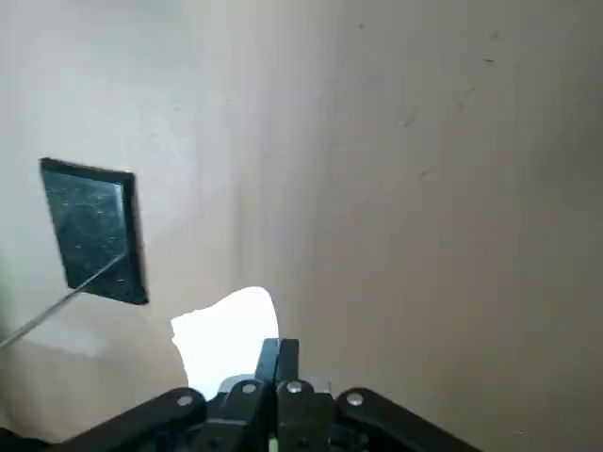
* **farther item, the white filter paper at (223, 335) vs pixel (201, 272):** Pixel (201, 272).
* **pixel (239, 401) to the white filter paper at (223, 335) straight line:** 78 mm.
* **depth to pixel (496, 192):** 378 mm.
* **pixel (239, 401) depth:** 101 mm.
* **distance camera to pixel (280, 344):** 141 mm.
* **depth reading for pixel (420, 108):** 359 mm.
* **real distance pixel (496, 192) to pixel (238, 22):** 313 mm.
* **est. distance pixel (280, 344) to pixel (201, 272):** 391 mm.
